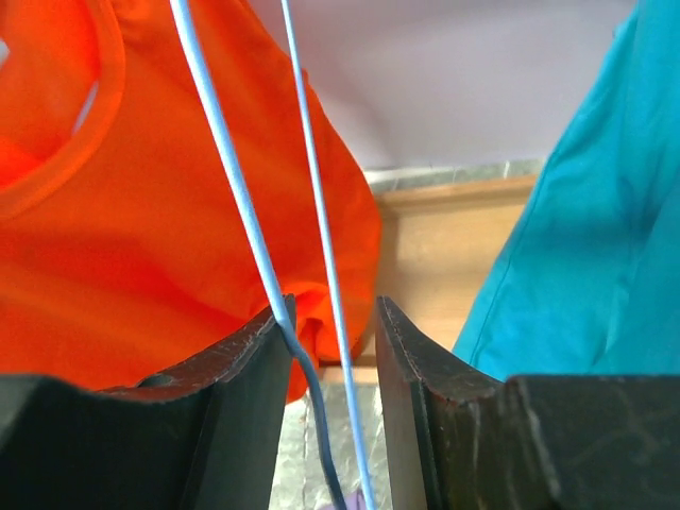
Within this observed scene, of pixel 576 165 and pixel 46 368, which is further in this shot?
pixel 576 165

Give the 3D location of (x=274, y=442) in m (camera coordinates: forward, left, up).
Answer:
(0.118, 0.021, -0.054)

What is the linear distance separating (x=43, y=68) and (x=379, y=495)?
0.483 meters

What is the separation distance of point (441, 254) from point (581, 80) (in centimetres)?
24.5

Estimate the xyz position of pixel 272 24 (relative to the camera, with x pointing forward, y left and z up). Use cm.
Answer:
(39.5, 7.2, 21.7)

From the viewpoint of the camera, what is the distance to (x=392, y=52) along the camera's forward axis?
435 mm

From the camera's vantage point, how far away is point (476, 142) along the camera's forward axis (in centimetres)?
54.8

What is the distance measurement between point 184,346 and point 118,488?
0.940 ft

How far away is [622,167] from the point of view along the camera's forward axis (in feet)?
1.117

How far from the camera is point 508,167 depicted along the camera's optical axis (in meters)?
0.559

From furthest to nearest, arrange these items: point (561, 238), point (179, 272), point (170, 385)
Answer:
point (561, 238), point (179, 272), point (170, 385)

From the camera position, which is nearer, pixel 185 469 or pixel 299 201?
pixel 185 469

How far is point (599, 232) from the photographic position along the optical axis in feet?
1.294

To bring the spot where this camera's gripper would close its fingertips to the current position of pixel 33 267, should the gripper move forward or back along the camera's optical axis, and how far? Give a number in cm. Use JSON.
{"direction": "forward", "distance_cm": 6.7}

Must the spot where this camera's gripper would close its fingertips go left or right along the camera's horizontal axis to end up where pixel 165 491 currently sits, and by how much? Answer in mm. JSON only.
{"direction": "left", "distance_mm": 20}

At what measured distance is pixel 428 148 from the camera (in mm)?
572

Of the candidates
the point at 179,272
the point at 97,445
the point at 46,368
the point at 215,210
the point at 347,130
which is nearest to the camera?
the point at 97,445

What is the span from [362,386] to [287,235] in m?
0.218

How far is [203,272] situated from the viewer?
33.0 centimetres

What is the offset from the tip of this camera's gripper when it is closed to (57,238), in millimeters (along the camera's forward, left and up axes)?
(77, 154, 26)

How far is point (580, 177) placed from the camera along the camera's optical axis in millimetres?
379

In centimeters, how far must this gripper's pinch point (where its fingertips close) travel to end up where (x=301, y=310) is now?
23.8

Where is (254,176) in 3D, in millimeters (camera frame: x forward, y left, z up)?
(367, 82, 67)

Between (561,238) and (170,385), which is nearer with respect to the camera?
(170,385)

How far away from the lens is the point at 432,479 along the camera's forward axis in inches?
2.43

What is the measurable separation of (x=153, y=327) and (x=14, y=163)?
129mm

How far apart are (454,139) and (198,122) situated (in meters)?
0.351
